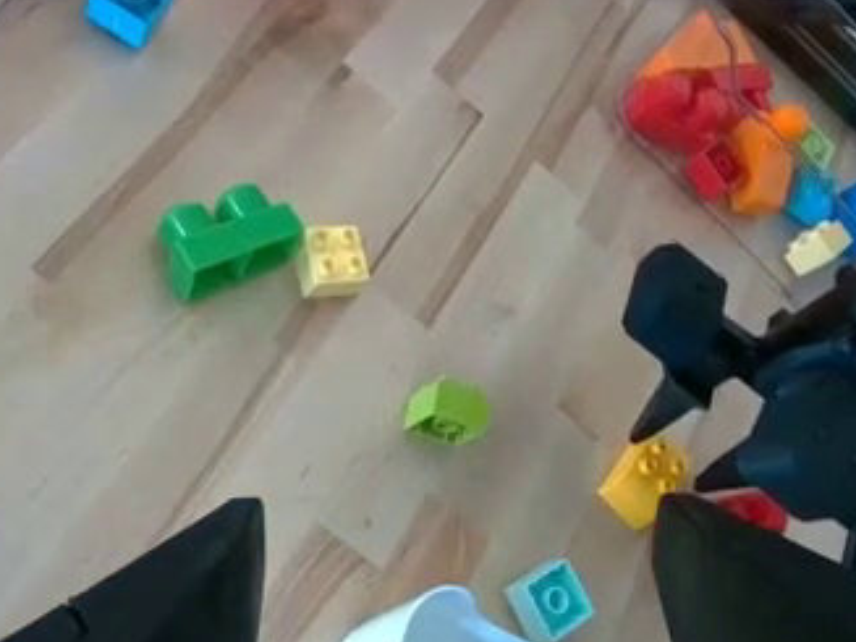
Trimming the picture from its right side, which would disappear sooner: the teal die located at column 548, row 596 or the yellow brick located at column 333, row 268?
the teal die
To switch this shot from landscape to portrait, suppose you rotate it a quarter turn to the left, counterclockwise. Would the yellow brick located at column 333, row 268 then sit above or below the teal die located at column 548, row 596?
below
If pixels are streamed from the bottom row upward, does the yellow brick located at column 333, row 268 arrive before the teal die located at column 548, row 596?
no
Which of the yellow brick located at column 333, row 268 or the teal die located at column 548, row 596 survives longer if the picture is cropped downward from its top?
the teal die
